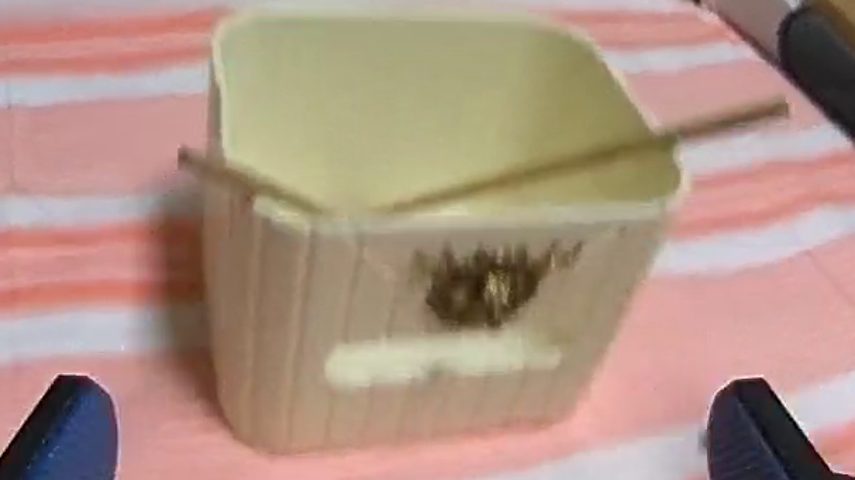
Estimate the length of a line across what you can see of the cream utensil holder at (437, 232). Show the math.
Physical size ≈ 17.2 cm
Opposite edges: (416, 11), (459, 433)
Apparent size = √((459 − 416)² + (433 − 11)²) = 424 px
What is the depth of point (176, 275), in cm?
38.0
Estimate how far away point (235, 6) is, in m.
0.553
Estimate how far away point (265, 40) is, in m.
0.340
